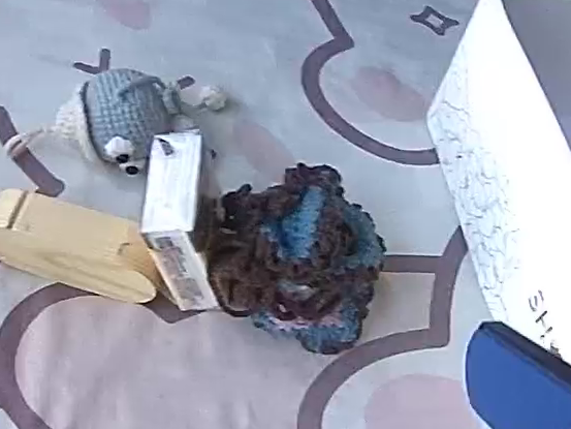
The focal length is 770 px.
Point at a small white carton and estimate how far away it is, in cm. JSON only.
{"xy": [179, 223], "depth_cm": 32.4}
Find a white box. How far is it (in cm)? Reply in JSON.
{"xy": [525, 223], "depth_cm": 34.9}
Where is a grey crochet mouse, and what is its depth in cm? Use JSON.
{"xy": [122, 110], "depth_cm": 39.7}
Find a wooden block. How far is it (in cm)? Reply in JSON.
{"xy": [70, 244], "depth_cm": 35.2}
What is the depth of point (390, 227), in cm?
42.0
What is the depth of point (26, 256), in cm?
37.0
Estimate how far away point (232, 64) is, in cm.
48.2
